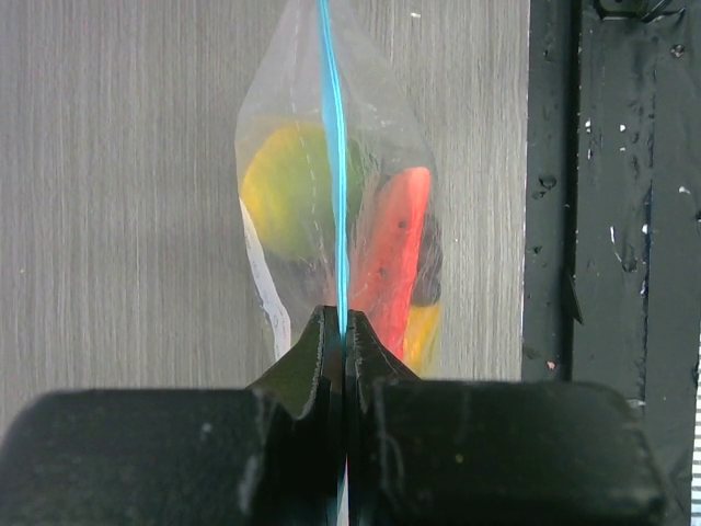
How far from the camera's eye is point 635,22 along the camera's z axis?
353mm

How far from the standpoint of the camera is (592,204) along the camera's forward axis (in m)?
0.360

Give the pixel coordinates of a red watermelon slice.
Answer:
(400,252)

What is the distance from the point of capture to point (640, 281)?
35.8 centimetres

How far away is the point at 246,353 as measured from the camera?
0.370 meters

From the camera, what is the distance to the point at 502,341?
0.364 metres

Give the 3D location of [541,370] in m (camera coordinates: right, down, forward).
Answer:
(0.167, 0.092, 0.375)

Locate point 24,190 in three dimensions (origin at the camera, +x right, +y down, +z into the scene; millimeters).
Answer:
(-286, -66, 372)

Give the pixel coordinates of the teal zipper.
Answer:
[334,164]

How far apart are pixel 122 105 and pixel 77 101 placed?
0.040 meters

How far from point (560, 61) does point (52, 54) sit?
44.0 cm

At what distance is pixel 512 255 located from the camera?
363 mm

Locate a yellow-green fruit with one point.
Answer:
(279, 186)

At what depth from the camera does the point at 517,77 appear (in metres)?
0.360

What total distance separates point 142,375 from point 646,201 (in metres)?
0.455

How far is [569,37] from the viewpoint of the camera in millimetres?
368

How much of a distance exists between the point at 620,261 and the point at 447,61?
0.222m
